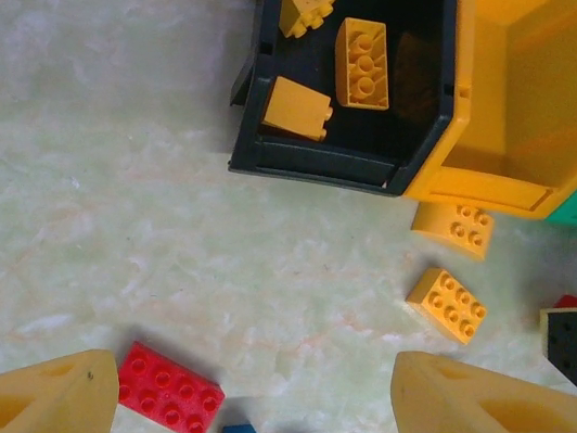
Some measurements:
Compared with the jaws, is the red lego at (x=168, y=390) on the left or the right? Measured against the claw, the red lego at (x=168, y=390) lies left.
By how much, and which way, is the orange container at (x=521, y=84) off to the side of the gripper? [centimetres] The left/right gap between the gripper fingers and the orange container at (x=521, y=84) measures 21.3cm to the right.
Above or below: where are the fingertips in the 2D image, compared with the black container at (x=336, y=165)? The fingertips appear below the black container at (x=336, y=165) in the 2D image.
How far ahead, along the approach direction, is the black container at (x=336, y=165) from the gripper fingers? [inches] Depth-wise, along the approach, the black container at (x=336, y=165) lies in front of the fingers by 7.2in.
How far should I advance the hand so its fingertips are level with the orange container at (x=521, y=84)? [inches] Moving straight along its axis, the tool tip reaches the level of the orange container at (x=521, y=84) after 11.2in.
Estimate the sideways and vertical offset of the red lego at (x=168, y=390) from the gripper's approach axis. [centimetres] The alignment correction needed for the red lego at (x=168, y=390) in the gripper's own frame is 5.1cm to the left and 14.2cm down.
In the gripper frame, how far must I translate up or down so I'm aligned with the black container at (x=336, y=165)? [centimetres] The up/down move of the end effector in its own frame that lines it up with the black container at (x=336, y=165) is 3.3cm down.
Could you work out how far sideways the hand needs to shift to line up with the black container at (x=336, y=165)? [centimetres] Relative to the jaws, the side-to-side position of the black container at (x=336, y=165) is 5.1cm to the right.
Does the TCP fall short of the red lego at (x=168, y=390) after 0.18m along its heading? no
